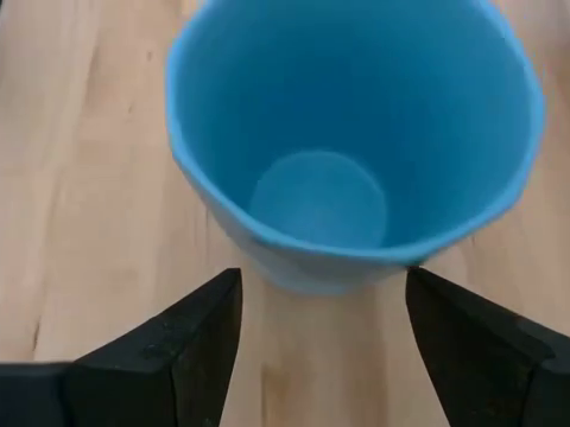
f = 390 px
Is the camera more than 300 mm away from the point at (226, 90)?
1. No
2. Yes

1.

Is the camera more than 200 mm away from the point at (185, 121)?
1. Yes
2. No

2.

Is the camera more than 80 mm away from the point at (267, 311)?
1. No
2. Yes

2.

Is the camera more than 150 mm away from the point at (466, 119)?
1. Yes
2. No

2.

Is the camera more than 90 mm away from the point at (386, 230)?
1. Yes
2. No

1.

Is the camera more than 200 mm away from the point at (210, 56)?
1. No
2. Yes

1.

